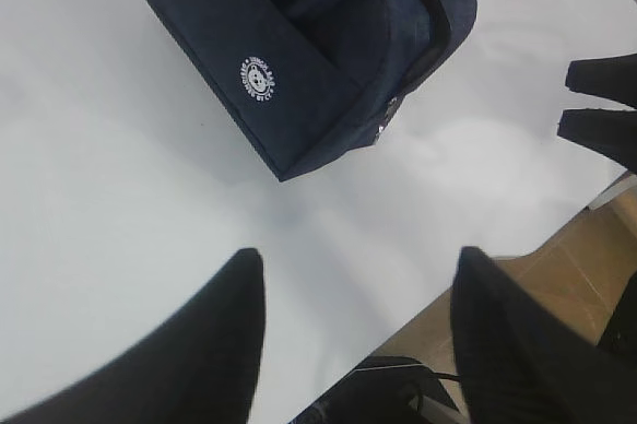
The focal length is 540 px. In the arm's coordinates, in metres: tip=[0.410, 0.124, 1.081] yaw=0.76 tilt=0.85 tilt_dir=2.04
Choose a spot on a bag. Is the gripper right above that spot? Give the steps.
Bag: at (307, 21)
Spot straight below the gripper: (215, 364)
Error right in the picture ≈ 0.027 m
Error up in the picture ≈ 0.228 m
Picture right, in the arm's axes = (cos(yaw), sin(yaw)) = (cos(0.76), sin(0.76)) = (0.725, 0.689)
Picture up, in the arm's axes = (-sin(yaw), cos(yaw)) = (-0.689, 0.725)
Move = error right × picture right + error up × picture up = 0.027 × (0.725, 0.689) + 0.228 × (-0.689, 0.725) = (-0.138, 0.184) m
Goal = tip + move = (0.410, 0.124) + (-0.138, 0.184) = (0.272, 0.308) m
Distance to move = √((-0.138)² + 0.184²) = 0.230 m
Lined up (within 0.02 m)? 0.230 ≥ 0.02, so no
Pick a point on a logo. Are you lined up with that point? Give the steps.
Logo: at (257, 81)
Spot straight below the gripper: (215, 364)
Error right in the picture ≈ 0.004 m
Error up in the picture ≈ 0.213 m
Picture right, in the arm's axes = (cos(yaw), sin(yaw)) = (cos(0.76), sin(0.76)) = (0.725, 0.689)
Picture up, in the arm's axes = (-sin(yaw), cos(yaw)) = (-0.689, 0.725)
Move = error right × picture right + error up × picture up = 0.004 × (0.725, 0.689) + 0.213 × (-0.689, 0.725) = (-0.144, 0.157) m
Goal = tip + move = (0.410, 0.124) + (-0.144, 0.157) = (0.266, 0.281) m
Distance to move = √((-0.144)² + 0.157²) = 0.213 m
Lined up (within 0.02 m)? 0.213 ≥ 0.02, so no
